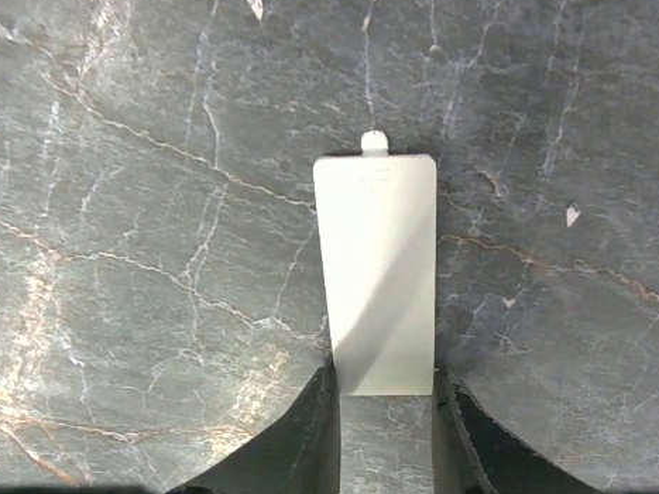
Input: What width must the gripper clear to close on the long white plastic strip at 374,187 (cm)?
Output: 2.4 cm
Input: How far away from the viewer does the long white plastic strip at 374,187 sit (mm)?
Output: 121 mm
